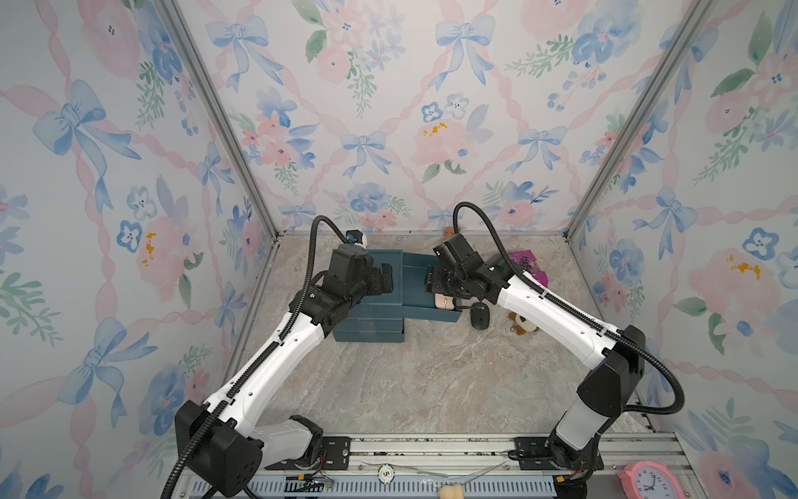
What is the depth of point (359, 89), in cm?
86.6
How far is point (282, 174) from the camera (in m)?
1.071
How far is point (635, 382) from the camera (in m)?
0.491
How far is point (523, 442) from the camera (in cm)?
77.2
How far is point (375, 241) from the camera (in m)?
1.214
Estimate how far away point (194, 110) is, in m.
0.811
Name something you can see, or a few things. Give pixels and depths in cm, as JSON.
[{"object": "aluminium base rail", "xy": [488, 458], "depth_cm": 76.7}]
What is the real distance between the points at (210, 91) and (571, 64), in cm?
96.0
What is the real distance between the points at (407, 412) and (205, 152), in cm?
90.2
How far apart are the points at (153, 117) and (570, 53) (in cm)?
100.5
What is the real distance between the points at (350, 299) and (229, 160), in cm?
71.3
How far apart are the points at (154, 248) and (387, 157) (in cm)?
68.2
